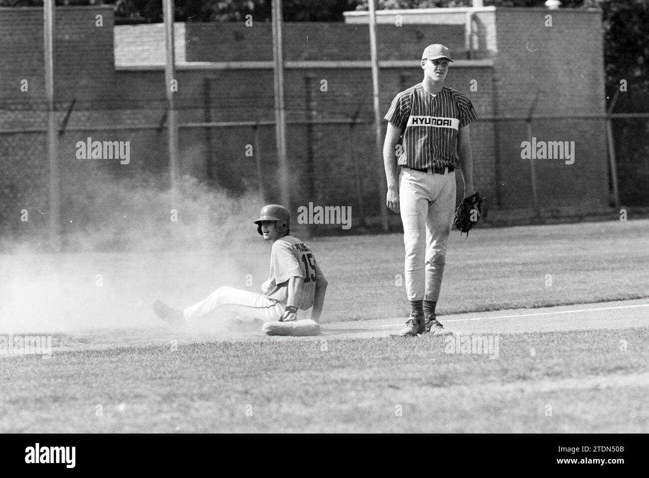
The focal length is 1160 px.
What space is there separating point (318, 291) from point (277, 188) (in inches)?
726

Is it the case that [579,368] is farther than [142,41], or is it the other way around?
[142,41]

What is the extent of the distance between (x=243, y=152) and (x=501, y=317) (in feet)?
58.2

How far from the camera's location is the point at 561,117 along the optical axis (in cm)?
3123

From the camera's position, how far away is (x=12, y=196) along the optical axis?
2559 centimetres

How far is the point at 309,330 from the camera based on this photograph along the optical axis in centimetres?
938

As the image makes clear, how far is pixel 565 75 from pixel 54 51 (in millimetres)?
15525

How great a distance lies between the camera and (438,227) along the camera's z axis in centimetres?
909

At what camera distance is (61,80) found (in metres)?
27.5

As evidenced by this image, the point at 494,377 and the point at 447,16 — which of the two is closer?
the point at 494,377

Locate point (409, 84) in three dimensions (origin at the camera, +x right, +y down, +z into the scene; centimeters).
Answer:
(230, -420, 3164)

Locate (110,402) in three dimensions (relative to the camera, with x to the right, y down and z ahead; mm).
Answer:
(-1187, 909, 6453)

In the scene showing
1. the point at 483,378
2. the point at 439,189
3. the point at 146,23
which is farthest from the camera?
the point at 146,23

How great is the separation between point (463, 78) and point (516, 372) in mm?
26042

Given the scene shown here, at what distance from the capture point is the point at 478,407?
19.4 feet

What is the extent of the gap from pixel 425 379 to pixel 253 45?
2441cm

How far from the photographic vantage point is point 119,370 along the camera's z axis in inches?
305

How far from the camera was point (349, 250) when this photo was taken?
21.8m

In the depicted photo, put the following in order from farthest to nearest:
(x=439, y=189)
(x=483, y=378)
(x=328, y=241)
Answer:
1. (x=328, y=241)
2. (x=439, y=189)
3. (x=483, y=378)

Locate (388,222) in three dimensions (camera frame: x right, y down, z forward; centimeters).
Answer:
(155, -40, 2831)

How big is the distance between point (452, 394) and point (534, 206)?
25.5m

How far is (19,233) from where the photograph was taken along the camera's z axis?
2486 cm

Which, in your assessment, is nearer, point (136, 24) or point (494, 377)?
point (494, 377)
